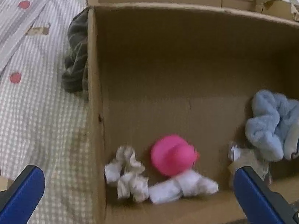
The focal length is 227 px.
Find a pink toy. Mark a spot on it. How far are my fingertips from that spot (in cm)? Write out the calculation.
Where the fingertips would meet: pixel (138, 159), depth: about 13.1 cm
Pink toy: pixel (172, 153), depth: about 22.8 cm
Ahead = object depth - fingertip depth = 22.8 - 13.1 = 9.7 cm
Right of the fingertips: about 3.5 cm
Down from the fingertips: about 2.0 cm
Total distance = sqrt(ahead^2 + right^2 + down^2) = sqrt(9.7^2 + 3.5^2 + 2.0^2) = 10.5 cm
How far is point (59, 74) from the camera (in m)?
0.327
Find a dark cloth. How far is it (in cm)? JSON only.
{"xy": [77, 57], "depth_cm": 28.8}
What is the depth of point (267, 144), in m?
0.237
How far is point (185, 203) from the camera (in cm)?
22.0
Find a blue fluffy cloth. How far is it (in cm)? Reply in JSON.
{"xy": [270, 124], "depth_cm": 24.5}
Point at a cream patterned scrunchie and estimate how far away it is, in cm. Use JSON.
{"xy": [129, 176], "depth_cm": 21.9}
